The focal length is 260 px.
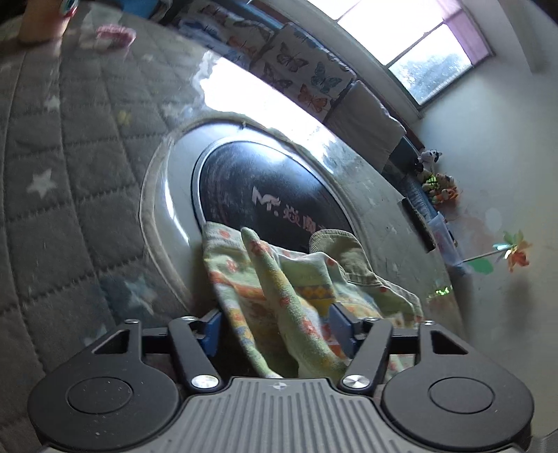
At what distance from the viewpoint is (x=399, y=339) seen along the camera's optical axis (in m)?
0.089

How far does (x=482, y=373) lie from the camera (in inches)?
2.01

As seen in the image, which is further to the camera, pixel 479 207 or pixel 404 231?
pixel 479 207

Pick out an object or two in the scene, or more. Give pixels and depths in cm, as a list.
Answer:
- round hob (262, 188): 27.8 cm
- worktop (70, 174): 13.5 cm
- desk (70, 146): 14.1 cm
- garment (279, 296): 14.6 cm

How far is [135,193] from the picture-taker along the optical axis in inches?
6.62

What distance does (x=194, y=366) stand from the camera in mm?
67

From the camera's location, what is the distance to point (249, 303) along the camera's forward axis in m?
0.160

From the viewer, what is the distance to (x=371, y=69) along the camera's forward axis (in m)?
2.030

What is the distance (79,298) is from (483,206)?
7.301 ft

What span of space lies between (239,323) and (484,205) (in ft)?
7.036

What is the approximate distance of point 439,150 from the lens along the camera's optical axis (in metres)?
2.057

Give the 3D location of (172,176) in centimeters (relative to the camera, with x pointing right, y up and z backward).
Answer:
(-9.4, 6.0, -20.5)

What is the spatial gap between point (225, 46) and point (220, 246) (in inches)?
61.50

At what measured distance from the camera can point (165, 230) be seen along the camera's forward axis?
0.573 feet

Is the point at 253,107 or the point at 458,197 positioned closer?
the point at 253,107

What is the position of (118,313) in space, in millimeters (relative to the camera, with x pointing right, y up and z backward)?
(-94, -39, -124)

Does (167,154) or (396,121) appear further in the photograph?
(396,121)

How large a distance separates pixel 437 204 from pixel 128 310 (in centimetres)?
223.8
